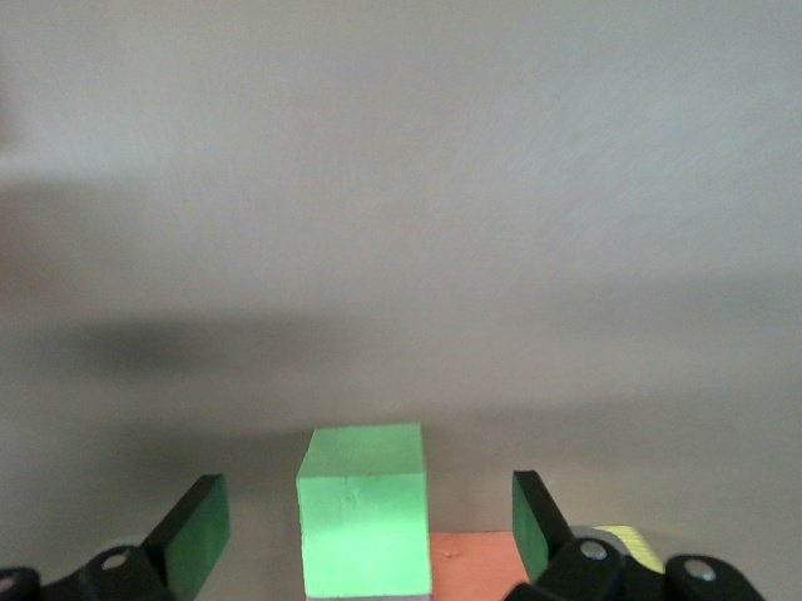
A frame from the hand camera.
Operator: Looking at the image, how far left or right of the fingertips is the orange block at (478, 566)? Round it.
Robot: 0.05 m right
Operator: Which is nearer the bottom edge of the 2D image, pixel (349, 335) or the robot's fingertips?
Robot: the robot's fingertips
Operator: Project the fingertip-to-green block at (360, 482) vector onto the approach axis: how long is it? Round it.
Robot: 0.04 m
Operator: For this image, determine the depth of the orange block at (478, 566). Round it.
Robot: 0.25 m
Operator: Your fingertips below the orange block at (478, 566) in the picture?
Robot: no
